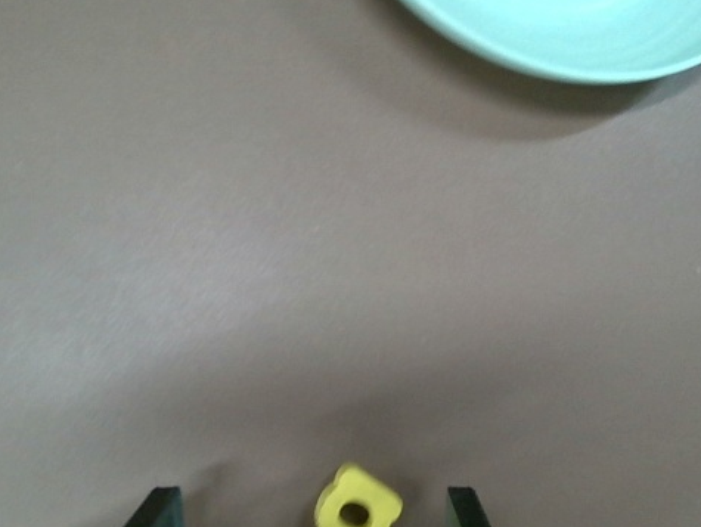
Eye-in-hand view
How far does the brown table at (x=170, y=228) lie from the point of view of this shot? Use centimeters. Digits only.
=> 19.4
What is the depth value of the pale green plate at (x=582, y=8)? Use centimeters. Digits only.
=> 22.8
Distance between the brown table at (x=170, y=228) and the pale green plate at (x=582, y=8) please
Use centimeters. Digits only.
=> 17.9
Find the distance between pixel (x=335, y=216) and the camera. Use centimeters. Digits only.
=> 20.6
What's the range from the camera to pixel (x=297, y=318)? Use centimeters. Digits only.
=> 19.7
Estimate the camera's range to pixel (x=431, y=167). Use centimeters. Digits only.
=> 21.5
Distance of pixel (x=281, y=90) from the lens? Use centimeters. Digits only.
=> 20.9
